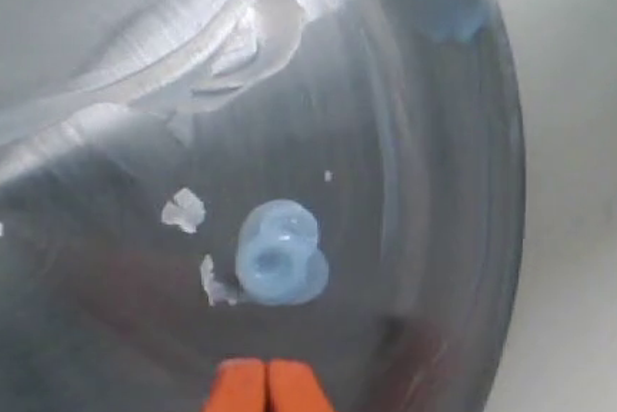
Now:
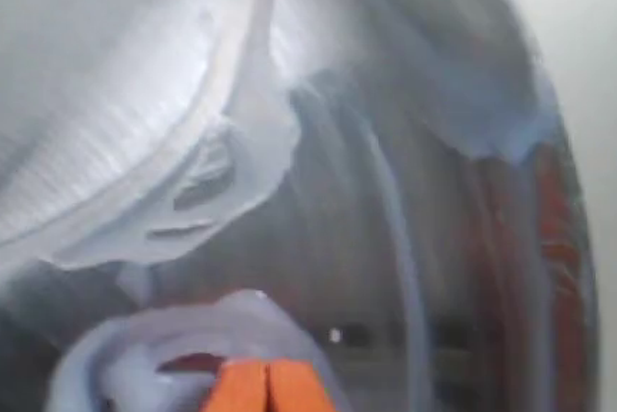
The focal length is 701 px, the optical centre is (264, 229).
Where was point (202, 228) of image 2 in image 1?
[232, 89]
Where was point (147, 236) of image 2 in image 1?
[193, 94]
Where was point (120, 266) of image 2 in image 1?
[173, 114]
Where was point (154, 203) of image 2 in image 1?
[198, 72]
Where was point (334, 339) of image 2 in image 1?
[327, 179]
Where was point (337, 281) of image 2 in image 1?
[333, 138]
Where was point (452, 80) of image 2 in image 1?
out of view
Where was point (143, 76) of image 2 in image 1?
out of view
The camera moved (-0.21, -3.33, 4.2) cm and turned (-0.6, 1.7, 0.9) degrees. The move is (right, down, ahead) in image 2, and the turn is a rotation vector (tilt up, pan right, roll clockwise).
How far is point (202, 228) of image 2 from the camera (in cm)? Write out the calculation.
Same point in image 1: (232, 89)
Lens distortion: small
With the camera's turn undone = (232, 89) rotated by (0.6, -1.7, -0.9) degrees = (209, 82)
Parallax in y = 82 − 228 = -146 px
Pixels from centre = 82 − 229 = -147 px
Depth = (focal length × move down − pixels from centre × move ahead) / parallax = (701 × (-3.33) − (-147) × 4.2) / (-146) = (-2334.33 − (-617.4)) / (-146) = -1716.93 / (-146) = 11.8 cm
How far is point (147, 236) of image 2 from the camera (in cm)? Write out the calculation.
Same point in image 1: (193, 94)
Lens distortion: small
With the camera's turn undone = (193, 94) rotated by (0.6, -1.7, -0.9) degrees = (170, 87)
Parallax in y = 87 − 236 = -149 px
Pixels from centre = 87 − 229 = -142 px
Depth = (focal length × move down − pixels from centre × move ahead) / parallax = (701 × (-3.33) − (-142) × 4.2) / (-149) = (-2334.33 − (-596.4)) / (-149) = -1737.93 / (-149) = 11.7 cm
